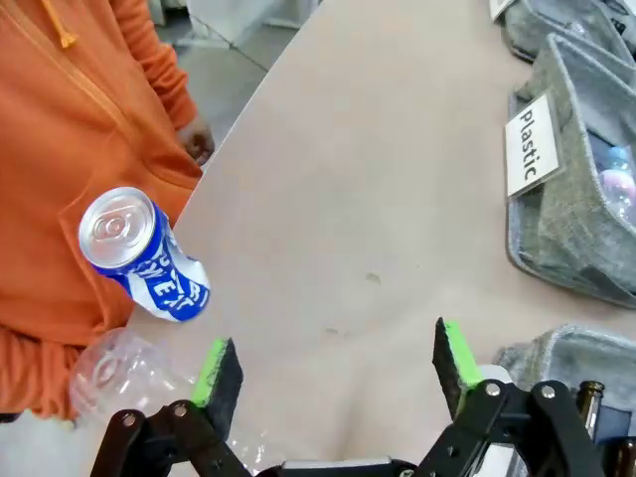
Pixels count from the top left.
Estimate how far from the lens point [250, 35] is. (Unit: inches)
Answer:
71.2 inches
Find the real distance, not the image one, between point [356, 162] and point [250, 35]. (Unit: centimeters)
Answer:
188.2 centimeters
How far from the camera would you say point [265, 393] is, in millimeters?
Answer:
266 millimeters
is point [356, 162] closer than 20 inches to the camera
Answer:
yes
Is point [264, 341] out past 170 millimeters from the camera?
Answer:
yes
